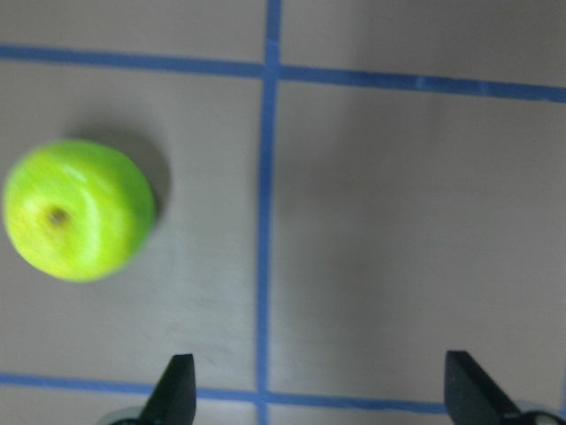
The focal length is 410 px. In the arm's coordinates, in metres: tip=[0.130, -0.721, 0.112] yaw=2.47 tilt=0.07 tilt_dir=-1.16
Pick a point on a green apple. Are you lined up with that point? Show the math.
Green apple: at (80, 204)
Where the gripper would land: (315, 281)
Error right in the picture ≈ -0.134 m
Error up in the picture ≈ 0.059 m
Picture right, in the arm's axes = (cos(yaw), sin(yaw)) = (cos(2.47), sin(2.47)) = (-0.783, 0.622)
Picture up, in the arm's axes = (-sin(yaw), cos(yaw)) = (-0.622, -0.783)
Move = error right × picture right + error up × picture up = -0.134 × (-0.783, 0.622) + 0.059 × (-0.622, -0.783) = (0.068, -0.130) m
New position = tip + move = (0.130, -0.721) + (0.068, -0.130) = (0.198, -0.851) m
Length of the move = √(0.068² + (-0.130)²) = 0.147 m
Lined up (within 0.02 m)? 0.147 ≥ 0.02, so no
